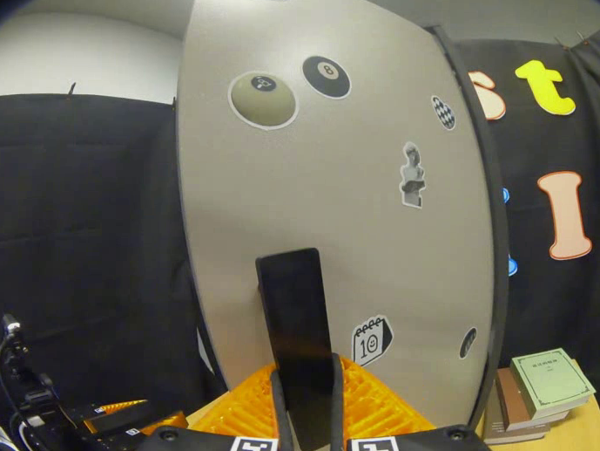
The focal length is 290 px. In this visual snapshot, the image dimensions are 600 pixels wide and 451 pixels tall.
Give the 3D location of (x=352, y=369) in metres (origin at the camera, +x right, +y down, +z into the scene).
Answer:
(0.024, 0.076, 0.112)

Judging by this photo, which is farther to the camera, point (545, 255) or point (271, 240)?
point (545, 255)

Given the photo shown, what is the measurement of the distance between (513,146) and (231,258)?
896mm

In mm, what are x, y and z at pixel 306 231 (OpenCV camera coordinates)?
(4, 4, 153)

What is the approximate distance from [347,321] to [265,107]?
0.15 meters

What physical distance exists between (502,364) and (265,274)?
95.0cm

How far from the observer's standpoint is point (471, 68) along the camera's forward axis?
67.9 cm

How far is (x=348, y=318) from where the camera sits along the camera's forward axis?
6.34 inches

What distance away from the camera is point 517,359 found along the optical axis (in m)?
0.47

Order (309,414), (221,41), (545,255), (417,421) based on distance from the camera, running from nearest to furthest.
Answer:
(417,421) < (309,414) < (221,41) < (545,255)

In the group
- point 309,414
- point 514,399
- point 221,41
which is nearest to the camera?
point 309,414

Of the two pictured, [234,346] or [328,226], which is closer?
[234,346]

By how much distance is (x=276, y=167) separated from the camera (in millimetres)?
147

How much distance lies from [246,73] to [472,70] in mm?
959

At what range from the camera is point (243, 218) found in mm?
133

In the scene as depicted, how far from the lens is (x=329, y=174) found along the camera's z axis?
16.4 cm

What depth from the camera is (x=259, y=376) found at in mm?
111

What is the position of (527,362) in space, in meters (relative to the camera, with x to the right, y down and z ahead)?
(0.575, 0.378, 0.445)

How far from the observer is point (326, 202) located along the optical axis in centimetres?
16.1

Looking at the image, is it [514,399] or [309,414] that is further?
[514,399]

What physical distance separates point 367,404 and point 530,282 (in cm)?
84.0

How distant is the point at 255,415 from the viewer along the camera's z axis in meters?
0.08

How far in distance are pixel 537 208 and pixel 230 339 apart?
2.896 feet
